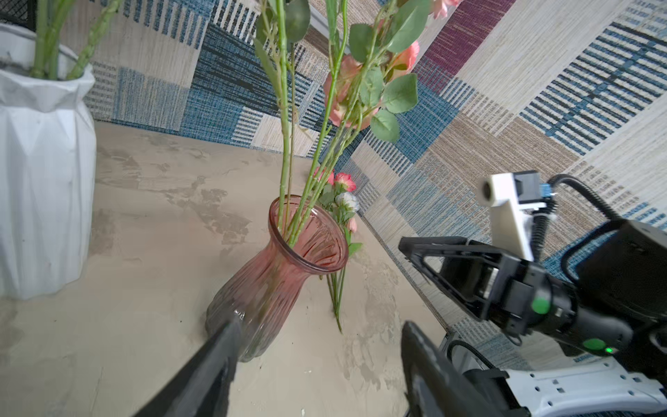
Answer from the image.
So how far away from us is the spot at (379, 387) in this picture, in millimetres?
About 421mm from the camera.
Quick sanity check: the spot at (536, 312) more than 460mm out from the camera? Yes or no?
no
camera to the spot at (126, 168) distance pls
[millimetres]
Maybe 432mm.
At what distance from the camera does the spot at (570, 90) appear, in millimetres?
It's about 535mm away.
